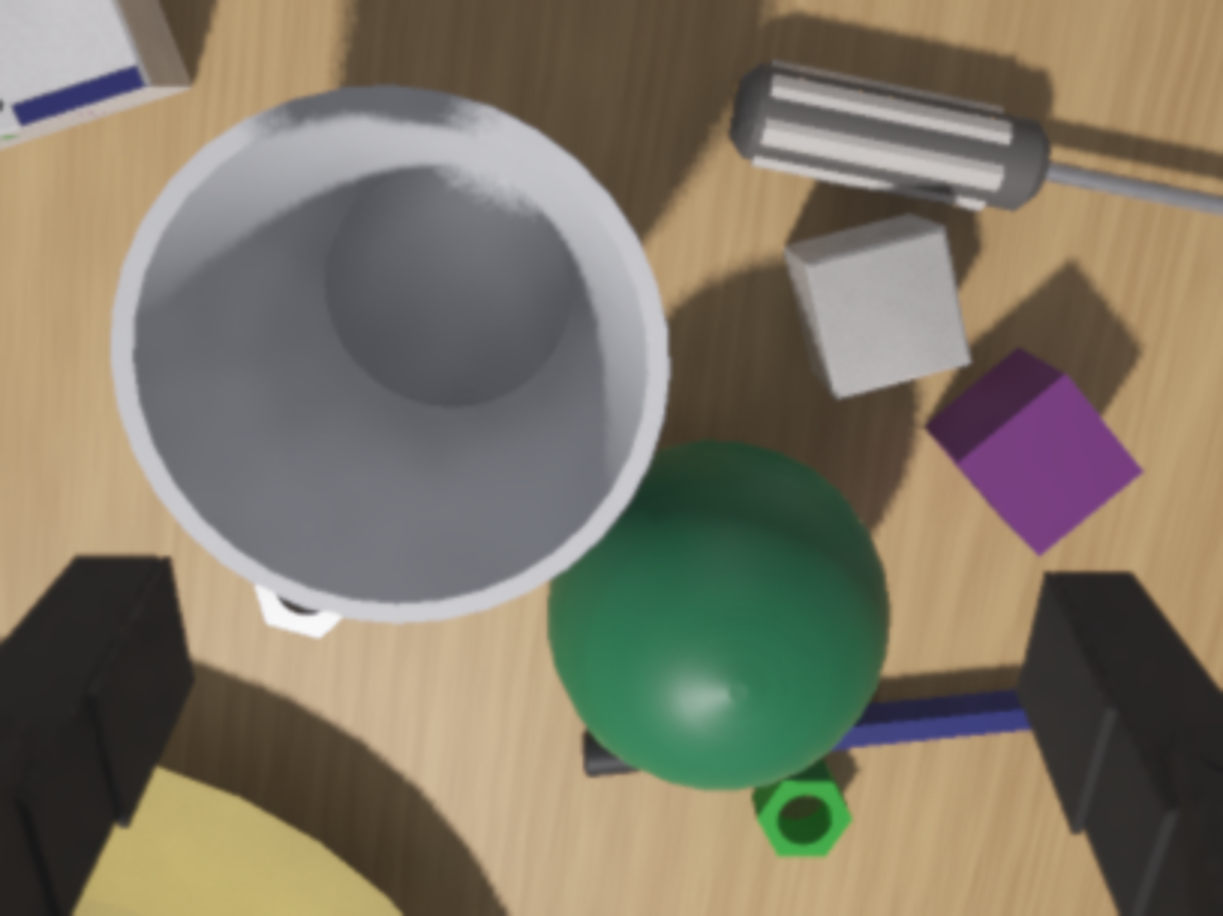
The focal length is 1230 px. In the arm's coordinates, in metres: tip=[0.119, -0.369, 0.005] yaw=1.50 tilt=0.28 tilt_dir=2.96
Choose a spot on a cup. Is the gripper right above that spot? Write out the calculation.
Cup: pixel (389, 352)
Going straight down, the gripper lands at: (602, 425)
Gap right in the image ≈ -0.043 m
Gap up in the image ≈ 0.000 m
Image right, in the arm's axes = (cos(yaw), sin(yaw)) = (cos(1.50), sin(1.50)) = (0.071, 0.997)
Image up, in the arm's axes = (-sin(yaw), cos(yaw)) = (-0.997, 0.071)
Move = gap right × image right + gap up × image up = -0.043 × (0.071, 0.997) + 0.000 × (-0.997, 0.071) = (-0.003, -0.043) m
New position = tip + move = (0.119, -0.369) + (-0.003, -0.043) = (0.116, -0.412) m
Length of the move = √((-0.003)² + (-0.043)²) = 0.043 m
Lined up (within 0.02 m)? 0.043 ≥ 0.02, so no
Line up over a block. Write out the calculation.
Block: pixel (1035, 448)
Going straight down, the gripper lands at: (602, 425)
Gap right in the image ≈ 0.086 m
Gap up in the image ≈ -0.012 m
Image right, in the arm's axes = (cos(yaw), sin(yaw)) = (cos(1.50), sin(1.50)) = (0.071, 0.997)
Image up, in the arm's axes = (-sin(yaw), cos(yaw)) = (-0.997, 0.071)
Move = gap right × image right + gap up × image up = 0.086 × (0.071, 0.997) + (-0.012) × (-0.997, 0.071) = (0.018, 0.085) m
New position = tip + move = (0.119, -0.369) + (0.018, 0.085) = (0.137, -0.284) m
Length of the move = √(0.018² + 0.085²) = 0.087 m
Already lined up (within 0.02 m)? 0.087 ≥ 0.02, so no
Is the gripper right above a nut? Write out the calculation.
Nut: pixel (806, 830)
Going straight down, the gripper lands at: (602, 425)
Gap right in the image ≈ 0.050 m
Gap up in the image ≈ -0.111 m
Image right, in the arm's axes = (cos(yaw), sin(yaw)) = (cos(1.50), sin(1.50)) = (0.071, 0.997)
Image up, in the arm's axes = (-sin(yaw), cos(yaw)) = (-0.997, 0.071)
Move = gap right × image right + gap up × image up = 0.050 × (0.071, 0.997) + (-0.111) × (-0.997, 0.071) = (0.114, 0.042) m
New position = tip + move = (0.119, -0.369) + (0.114, 0.042) = (0.233, -0.327) m
Length of the move = √(0.114² + 0.042²) = 0.121 m
Lined up (within 0.02 m)? 0.121 ≥ 0.02, so no
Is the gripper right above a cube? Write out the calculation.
Cube: pixel (878, 304)
Going straight down, the gripper lands at: (602, 425)
Gap right in the image ≈ 0.053 m
Gap up in the image ≈ 0.016 m
Image right, in the arm's axes = (cos(yaw), sin(yaw)) = (cos(1.50), sin(1.50)) = (0.071, 0.997)
Image up, in the arm's axes = (-sin(yaw), cos(yaw)) = (-0.997, 0.071)
Move = gap right × image right + gap up × image up = 0.053 × (0.071, 0.997) + 0.016 × (-0.997, 0.071) = (-0.012, 0.054) m
New position = tip + move = (0.119, -0.369) + (-0.012, 0.054) = (0.107, -0.315) m
Length of the move = √((-0.012)² + 0.054²) = 0.055 m
Lined up (within 0.02 m)? 0.055 ≥ 0.02, so no
